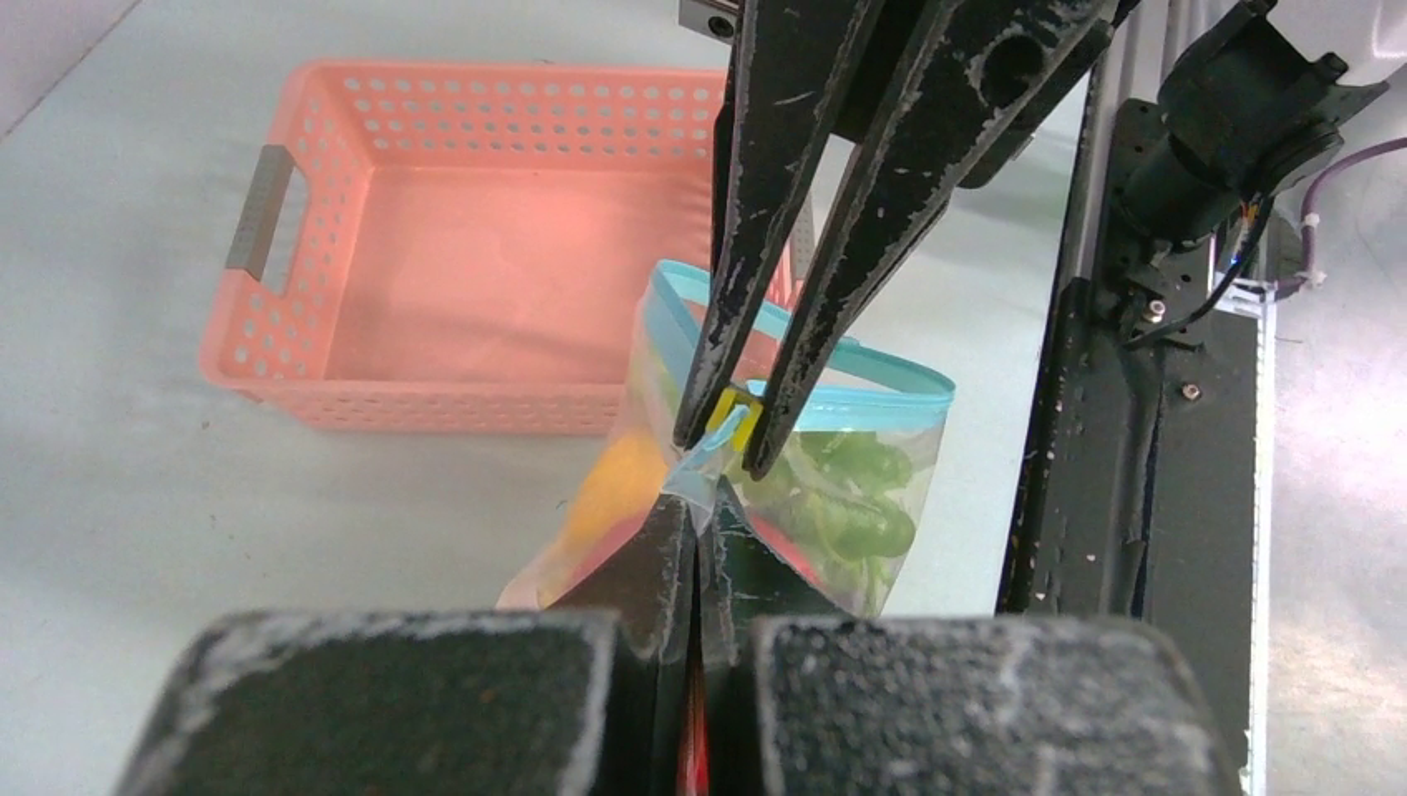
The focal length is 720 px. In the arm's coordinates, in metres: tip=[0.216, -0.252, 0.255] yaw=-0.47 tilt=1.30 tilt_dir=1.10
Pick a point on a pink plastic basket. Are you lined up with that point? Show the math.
Pink plastic basket: at (505, 178)
Spot straight below the gripper: (700, 490)
Gap right in the picture ≈ -0.131 m
Gap up in the picture ≈ 0.291 m
Picture right, in the arm's axes = (cos(yaw), sin(yaw)) = (cos(-0.47), sin(-0.47)) = (0.892, -0.453)
Picture up, in the arm's axes = (-sin(yaw), cos(yaw)) = (0.453, 0.892)
Move = gap right × picture right + gap up × picture up = -0.131 × (0.892, -0.453) + 0.291 × (0.453, 0.892) = (0.015, 0.319) m
New position = tip + move = (0.216, -0.252) + (0.015, 0.319) = (0.231, 0.067) m
Length of the move = √(0.015² + 0.319²) = 0.319 m
Lined up (within 0.02 m)? 0.319 ≥ 0.02, so no
